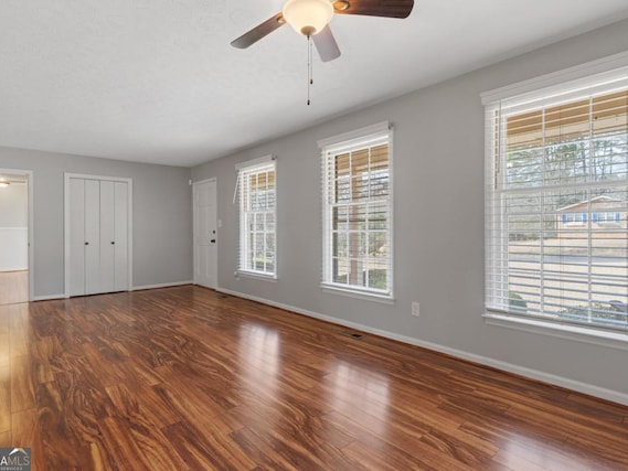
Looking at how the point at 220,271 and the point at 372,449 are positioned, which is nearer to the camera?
the point at 372,449

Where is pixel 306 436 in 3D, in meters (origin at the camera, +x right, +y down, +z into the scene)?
(-0.04, 1.13, 1.90)

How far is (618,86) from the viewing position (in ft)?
7.55

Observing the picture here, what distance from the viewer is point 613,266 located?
230 cm

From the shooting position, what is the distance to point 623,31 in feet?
7.38

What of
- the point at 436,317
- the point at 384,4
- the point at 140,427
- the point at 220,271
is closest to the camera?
the point at 384,4

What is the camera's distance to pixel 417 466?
65.4 inches

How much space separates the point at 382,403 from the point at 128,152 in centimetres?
573

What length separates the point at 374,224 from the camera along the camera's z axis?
12.5 ft

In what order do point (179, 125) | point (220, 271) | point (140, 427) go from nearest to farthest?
point (140, 427)
point (179, 125)
point (220, 271)

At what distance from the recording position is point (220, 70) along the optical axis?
9.43ft

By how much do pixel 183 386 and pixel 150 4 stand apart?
8.35 feet

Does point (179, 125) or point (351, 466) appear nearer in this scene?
point (351, 466)

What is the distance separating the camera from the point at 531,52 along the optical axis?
2.63 m

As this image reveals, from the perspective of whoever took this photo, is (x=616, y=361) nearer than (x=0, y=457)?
No

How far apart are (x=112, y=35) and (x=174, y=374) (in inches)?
100

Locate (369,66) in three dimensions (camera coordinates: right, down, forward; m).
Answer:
(0.46, -1.42, 2.86)

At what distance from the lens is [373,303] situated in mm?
3749

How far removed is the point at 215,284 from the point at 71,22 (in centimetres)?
495

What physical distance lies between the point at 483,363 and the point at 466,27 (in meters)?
2.59

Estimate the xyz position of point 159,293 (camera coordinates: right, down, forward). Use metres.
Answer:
(-2.83, 1.07, 6.21)

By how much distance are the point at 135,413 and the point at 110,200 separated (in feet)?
17.4

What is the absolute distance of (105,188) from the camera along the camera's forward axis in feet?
20.6
